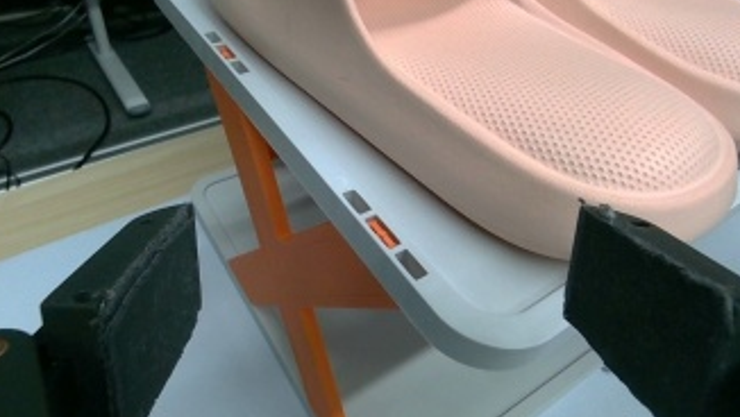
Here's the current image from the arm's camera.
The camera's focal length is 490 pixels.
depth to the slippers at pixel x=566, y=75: 16 centimetres
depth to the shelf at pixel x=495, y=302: 13 centimetres
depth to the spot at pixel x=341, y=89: 16 centimetres
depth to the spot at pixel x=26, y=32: 167 centimetres
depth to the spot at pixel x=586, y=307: 9 centimetres
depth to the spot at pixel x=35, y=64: 156 centimetres
